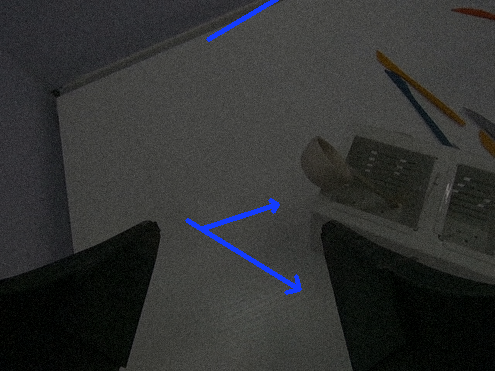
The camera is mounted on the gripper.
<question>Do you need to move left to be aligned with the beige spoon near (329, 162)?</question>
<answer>no</answer>
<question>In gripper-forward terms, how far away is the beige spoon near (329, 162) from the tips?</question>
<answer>approx. 9.0cm</answer>
